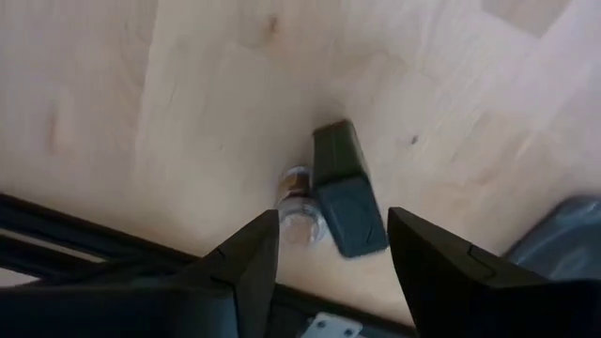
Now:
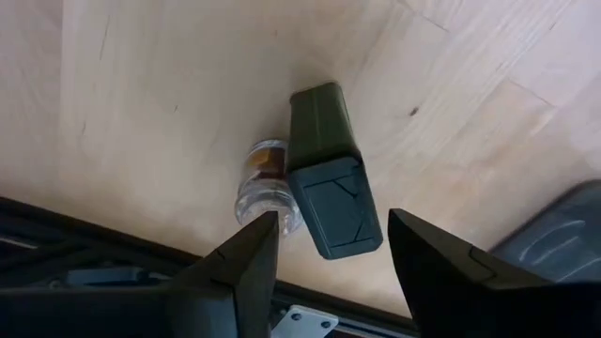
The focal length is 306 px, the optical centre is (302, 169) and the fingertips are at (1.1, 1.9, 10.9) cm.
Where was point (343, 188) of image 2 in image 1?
[355, 201]
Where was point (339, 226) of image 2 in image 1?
[354, 230]
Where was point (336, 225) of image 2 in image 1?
[352, 230]
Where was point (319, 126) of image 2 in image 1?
[336, 154]
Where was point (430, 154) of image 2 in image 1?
[431, 175]
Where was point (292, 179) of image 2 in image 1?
[316, 196]
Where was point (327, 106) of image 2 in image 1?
[341, 139]
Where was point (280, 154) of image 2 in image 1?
[305, 178]
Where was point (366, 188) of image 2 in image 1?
[373, 200]
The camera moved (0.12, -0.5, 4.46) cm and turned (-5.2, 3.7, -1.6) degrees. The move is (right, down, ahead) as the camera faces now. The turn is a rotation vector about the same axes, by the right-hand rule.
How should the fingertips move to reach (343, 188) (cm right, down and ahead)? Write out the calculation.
Match in image 1: (355, 201)
Lens distortion: small
Corrected for the turn = (355, 201) rotated by (5.2, -3.7, 1.6) degrees = (334, 174)
Parallax in y = 174 - 188 = -14 px
Pixels from centre = 174 - 169 = 5 px
Depth = (focal length * move down - pixels from centre * move ahead) / parallax = (306 * (-0.5) - 5 * 4.46) / (-14) = (-153 - 22.3) / (-14) = -175.3 / (-14) = 12.5 cm
Right of the camera = (x - centre x) * depth / focal length = (343 - 302) * 12.5 / 306 = 1.7 cm
Down from the camera = (y - centre y) * depth / focal length = (188 - 169) * 12.5 / 306 = 0.8 cm
Offset = (right, down, depth) - fingertips = (1.7, 0.8, 12.5) - (1.1, 1.9, 10.9) = (0.6, -1.1, 1.6) cm
Between the fingers? no
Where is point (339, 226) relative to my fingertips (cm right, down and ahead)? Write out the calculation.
Match in image 1: (354, 230)
Lens distortion: small
Corrected for the turn = (354, 230) rotated by (5.2, -3.7, 1.6) degrees = (332, 202)
Parallax in y = 202 - 226 = -24 px
Pixels from centre = 202 - 169 = 33 px
Depth = (focal length * move down - pixels from centre * move ahead) / parallax = (306 * (-0.5) - 33 * 4.46) / (-24) = (-153 - 147.18) / (-24) = -300.18 / (-24) = 12.5 cm
Right of the camera = (x - centre x) * depth / focal length = (339 - 302) * 12.5 / 306 = 1.5 cm
Down from the camera = (y - centre y) * depth / focal length = (226 - 169) * 12.5 / 306 = 2.3 cm
Offset = (right, down, depth) - fingertips = (1.5, 2.3, 12.5) - (1.1, 1.9, 10.9) = (0.4, 0.4, 1.6) cm
Between the fingers? maybe
